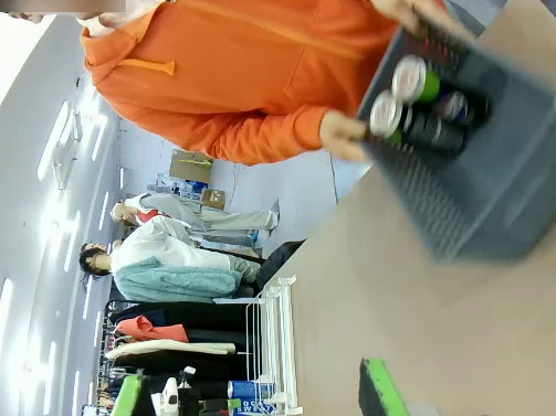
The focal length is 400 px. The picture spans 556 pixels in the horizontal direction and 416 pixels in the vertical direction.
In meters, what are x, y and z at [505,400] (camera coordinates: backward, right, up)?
(-0.469, 0.333, -0.267)

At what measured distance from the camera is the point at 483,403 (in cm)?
51.5

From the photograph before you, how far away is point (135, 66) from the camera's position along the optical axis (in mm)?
658

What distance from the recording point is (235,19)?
0.623 metres

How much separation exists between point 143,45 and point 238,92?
0.622 ft

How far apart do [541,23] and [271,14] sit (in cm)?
43.7

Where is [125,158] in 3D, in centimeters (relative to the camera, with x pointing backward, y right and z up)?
(-575.6, -228.2, 77.9)

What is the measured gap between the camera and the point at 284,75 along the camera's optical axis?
69.5 cm

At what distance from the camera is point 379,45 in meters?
0.671

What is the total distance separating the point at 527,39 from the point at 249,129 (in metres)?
0.529

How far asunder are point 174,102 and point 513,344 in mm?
693

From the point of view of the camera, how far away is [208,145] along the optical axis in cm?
81.5

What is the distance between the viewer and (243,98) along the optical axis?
0.719m

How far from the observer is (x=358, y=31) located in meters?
0.651

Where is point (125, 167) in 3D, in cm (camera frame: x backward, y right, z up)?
(-576.5, -228.4, 64.5)

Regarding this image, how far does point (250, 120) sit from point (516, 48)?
19.86 inches

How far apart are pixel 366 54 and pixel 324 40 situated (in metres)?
0.081

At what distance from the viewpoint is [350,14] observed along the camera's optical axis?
638 mm
